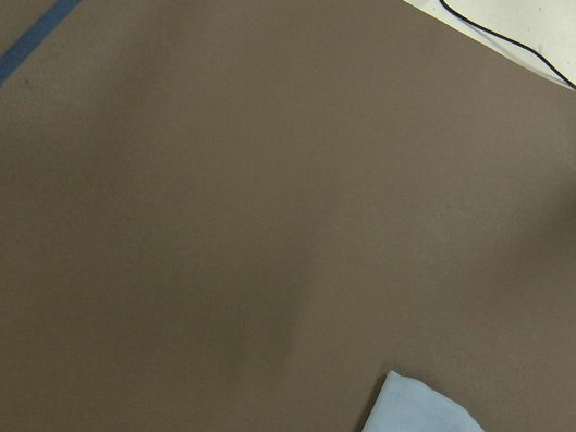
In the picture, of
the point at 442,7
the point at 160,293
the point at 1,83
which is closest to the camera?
the point at 160,293

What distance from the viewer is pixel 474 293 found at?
0.282m

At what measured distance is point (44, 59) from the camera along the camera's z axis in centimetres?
27.6

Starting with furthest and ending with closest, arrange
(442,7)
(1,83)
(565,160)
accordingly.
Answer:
(442,7) > (565,160) > (1,83)

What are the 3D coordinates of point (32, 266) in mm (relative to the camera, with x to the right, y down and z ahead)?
(-116, 23, 234)

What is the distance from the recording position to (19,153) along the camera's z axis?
0.253 metres

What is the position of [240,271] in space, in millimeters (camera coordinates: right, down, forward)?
(-24, 28, 256)

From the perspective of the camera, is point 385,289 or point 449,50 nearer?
point 385,289

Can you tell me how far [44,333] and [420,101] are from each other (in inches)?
9.89

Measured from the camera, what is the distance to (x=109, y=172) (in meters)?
0.260

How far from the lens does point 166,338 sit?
0.235m

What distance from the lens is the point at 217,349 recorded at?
0.238 metres

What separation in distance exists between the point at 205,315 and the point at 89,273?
0.056 m

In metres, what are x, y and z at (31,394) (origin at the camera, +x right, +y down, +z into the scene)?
(-0.108, 0.075, 0.214)

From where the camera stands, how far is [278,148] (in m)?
0.288

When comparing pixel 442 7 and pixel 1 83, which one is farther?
pixel 442 7

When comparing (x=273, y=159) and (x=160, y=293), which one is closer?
(x=160, y=293)

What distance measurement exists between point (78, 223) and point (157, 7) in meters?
0.141

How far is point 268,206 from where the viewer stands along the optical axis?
10.76 inches

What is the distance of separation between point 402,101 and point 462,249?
102 mm

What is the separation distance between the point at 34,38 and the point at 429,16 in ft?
0.824

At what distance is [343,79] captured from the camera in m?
0.318

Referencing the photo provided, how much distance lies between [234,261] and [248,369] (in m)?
0.054
